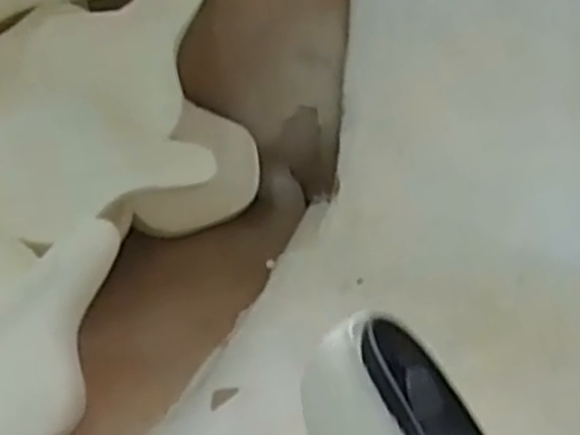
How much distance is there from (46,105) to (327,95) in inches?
12.52

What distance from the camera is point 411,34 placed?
0.86 metres

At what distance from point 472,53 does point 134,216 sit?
44.2 centimetres

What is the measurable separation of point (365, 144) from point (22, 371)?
0.42 m

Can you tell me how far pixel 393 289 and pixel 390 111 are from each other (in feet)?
0.61

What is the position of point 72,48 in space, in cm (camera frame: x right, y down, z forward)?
(-24.1, -18.8, 97.0)

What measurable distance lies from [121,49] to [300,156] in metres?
0.26

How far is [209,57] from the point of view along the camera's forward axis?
1.09m

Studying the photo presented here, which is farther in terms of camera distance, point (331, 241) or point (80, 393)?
point (331, 241)

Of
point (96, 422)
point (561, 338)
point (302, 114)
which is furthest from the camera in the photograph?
point (302, 114)

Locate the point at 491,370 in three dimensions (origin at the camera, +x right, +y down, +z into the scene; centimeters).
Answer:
(19.7, 15.0, 81.8)

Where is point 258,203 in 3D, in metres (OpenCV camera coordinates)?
(-0.042, -0.018, 1.131)

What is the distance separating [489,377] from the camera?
0.82 m

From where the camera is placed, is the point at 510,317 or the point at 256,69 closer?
the point at 510,317

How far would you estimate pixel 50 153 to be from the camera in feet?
3.08

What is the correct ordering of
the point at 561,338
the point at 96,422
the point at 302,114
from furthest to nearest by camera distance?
the point at 302,114 → the point at 96,422 → the point at 561,338

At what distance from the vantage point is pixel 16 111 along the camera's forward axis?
0.96 metres

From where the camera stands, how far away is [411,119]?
876 millimetres

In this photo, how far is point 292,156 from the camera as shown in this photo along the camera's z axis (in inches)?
43.55

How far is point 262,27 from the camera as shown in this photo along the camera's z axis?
1026 mm

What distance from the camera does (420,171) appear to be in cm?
86.8

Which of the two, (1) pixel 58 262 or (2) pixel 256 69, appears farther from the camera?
(2) pixel 256 69

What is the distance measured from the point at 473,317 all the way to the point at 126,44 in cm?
49.0
